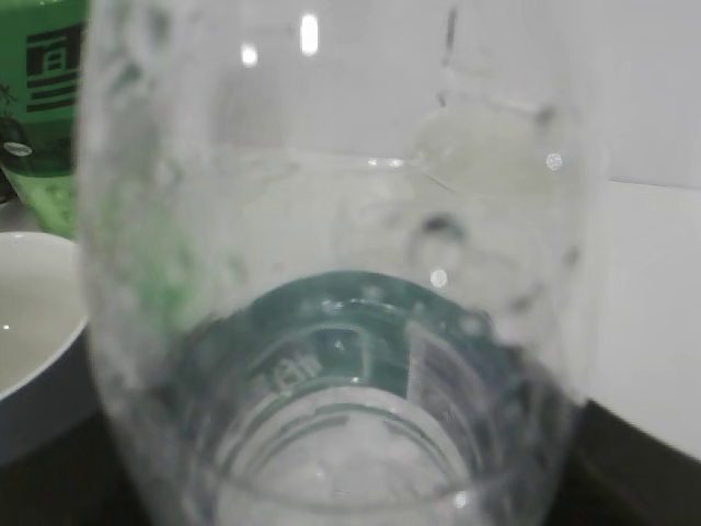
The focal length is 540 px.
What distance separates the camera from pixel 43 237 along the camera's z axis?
183mm

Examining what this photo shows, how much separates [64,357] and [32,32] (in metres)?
0.100

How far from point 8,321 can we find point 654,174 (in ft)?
1.147

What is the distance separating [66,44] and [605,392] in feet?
0.782

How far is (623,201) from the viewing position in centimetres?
32.2

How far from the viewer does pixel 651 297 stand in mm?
264

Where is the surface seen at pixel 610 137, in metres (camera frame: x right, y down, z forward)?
(0.158, -0.065, 0.332)

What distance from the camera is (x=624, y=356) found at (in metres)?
0.237

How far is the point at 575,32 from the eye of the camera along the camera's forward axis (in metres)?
0.303

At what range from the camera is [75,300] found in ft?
0.598

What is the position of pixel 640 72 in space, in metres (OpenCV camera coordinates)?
(0.161, -0.095, 0.304)

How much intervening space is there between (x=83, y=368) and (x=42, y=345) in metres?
0.049

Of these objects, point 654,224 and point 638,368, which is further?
point 654,224

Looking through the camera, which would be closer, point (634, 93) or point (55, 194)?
point (55, 194)

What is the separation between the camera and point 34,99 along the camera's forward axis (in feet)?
0.589

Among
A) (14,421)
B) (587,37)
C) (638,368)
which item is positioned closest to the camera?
(14,421)

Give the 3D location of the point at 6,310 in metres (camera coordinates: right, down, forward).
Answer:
(-0.122, 0.024, 0.190)

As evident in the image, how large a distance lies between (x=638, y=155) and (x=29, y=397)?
13.28 inches

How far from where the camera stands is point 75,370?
151 millimetres

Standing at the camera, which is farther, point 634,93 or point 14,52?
point 634,93

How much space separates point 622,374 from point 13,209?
0.323m

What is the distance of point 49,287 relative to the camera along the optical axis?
0.189m

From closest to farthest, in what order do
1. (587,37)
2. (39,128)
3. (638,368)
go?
(39,128) → (638,368) → (587,37)
